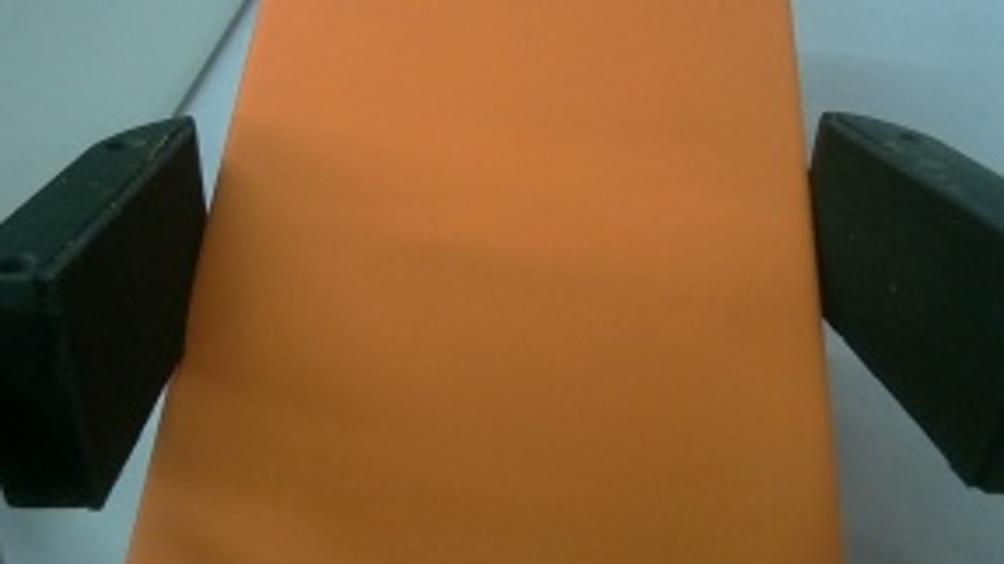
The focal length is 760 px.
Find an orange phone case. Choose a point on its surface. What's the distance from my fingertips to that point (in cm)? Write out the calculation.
Where the fingertips would meet: at (510, 219), depth ~ 11.2 cm
Orange phone case: at (498, 394), depth ~ 8.3 cm
Ahead = object depth - fingertip depth = 8.3 - 11.2 = -2.9 cm
Right of the fingertips ~ -0.4 cm
Down from the fingertips ~ 1.7 cm
Total distance = sqrt(ahead**2 + right**2 + down**2) = sqrt((-2.9)**2 + (-0.4)**2 + 1.7**2) = 3.4 cm
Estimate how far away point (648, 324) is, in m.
0.085
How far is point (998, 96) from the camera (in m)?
0.141
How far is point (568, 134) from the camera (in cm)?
9.1
